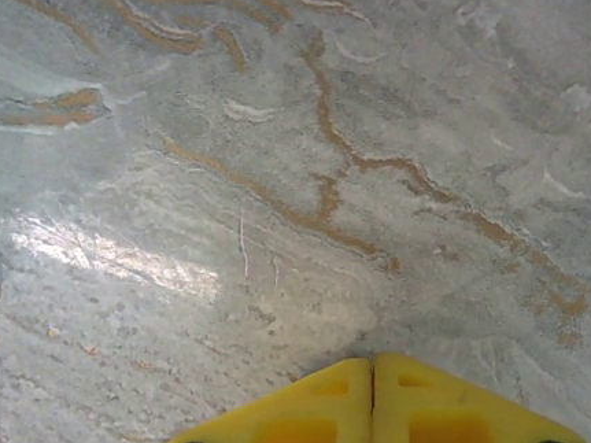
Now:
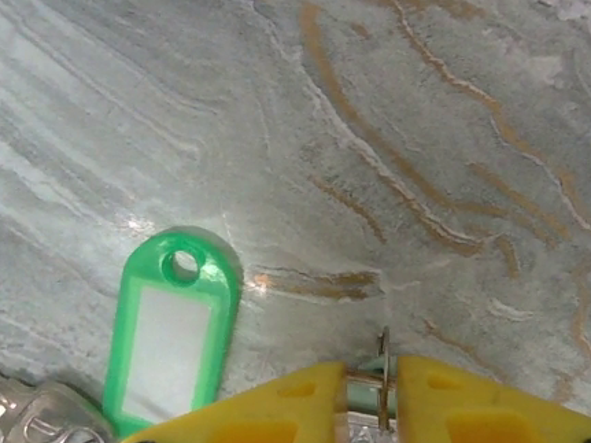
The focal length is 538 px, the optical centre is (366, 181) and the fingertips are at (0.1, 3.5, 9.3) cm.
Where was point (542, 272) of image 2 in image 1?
[272, 60]
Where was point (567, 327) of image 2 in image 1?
[314, 121]
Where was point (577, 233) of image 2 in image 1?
[299, 10]
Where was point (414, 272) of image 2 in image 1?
[137, 81]
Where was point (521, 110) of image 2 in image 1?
out of view
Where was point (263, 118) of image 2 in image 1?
out of view
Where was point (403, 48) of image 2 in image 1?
out of view
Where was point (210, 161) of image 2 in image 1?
out of view
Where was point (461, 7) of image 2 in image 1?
out of view
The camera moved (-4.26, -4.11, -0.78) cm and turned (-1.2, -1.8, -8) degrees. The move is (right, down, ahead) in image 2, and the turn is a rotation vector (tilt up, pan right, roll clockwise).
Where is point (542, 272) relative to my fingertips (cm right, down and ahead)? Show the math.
Match in image 1: (272, 60)
Lens distortion: small
Without the rotation = (272, 60) rotated by (1.2, 1.8, 8) degrees = (307, 38)
Disparity in x = 307 − 542 = -235 px
Pixels from centre = 307 − 366 = -59 px
Depth = (focal length × move right − pixels from centre × move ahead) ÷ disparity = (538 × (-4.26) − (-59) × (-0.78)) ÷ (-235) = (-2291.88 − 46.02) ÷ (-235) = -2337.9 ÷ (-235) = 9.9 cm
Right of the camera = (x − centre x) × depth ÷ focal length = (542 − 366) × 9.9 ÷ 538 = 3.2 cm
Down from the camera = (y − centre y) × depth ÷ focal length = (272 − 181) × 9.9 ÷ 538 = 1.7 cm
From the fingertips = (right, down, depth) − fingertips = (3.2, 1.7, 9.9) − (0.1, 3.5, 9.3) = (3.1, -1.8, 0.6) cm
Between the fingers? maybe
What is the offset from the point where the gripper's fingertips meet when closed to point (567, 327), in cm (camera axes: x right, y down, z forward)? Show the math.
Match in image 1: (314, 121)
Lens distortion: small
Without the rotation = (314, 121) rotated by (1.2, 1.8, 8) degrees = (340, 104)
Disparity in x = 340 − 567 = -227 px
Pixels from centre = 340 − 366 = -26 px
Depth = (focal length × move right − pixels from centre × move ahead) ÷ disparity = (538 × (-4.26) − (-26) × (-0.78)) ÷ (-227) = (-2291.88 − 20.28) ÷ (-227) = -2312.16 ÷ (-227) = 10.2 cm
Right of the camera = (x − centre x) × depth ÷ focal length = (567 − 366) × 10.2 ÷ 538 = 3.8 cm
Down from the camera = (y − centre y) × depth ÷ focal length = (327 − 181) × 10.2 ÷ 538 = 2.8 cm
From the fingertips = (right, down, depth) − fingertips = (3.8, 2.8, 10.2) − (0.1, 3.5, 9.3) = (3.7, -0.7, 0.9) cm
Between the fingers? maybe
